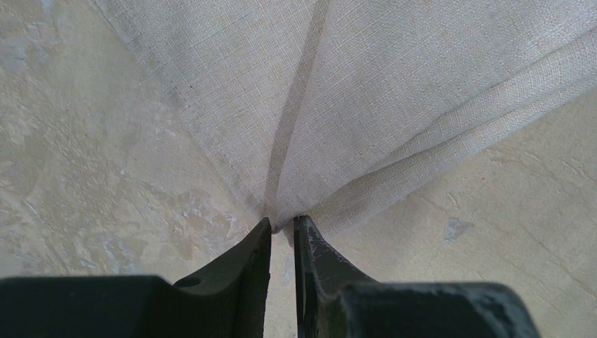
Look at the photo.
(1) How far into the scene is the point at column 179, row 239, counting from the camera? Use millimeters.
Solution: ~176 mm.
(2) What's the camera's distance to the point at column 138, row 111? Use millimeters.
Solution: ~146 mm.
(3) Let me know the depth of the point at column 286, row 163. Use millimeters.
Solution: ~155 mm.
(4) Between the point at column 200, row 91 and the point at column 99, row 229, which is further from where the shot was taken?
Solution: The point at column 99, row 229.
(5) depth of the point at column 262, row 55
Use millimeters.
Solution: ~138 mm.
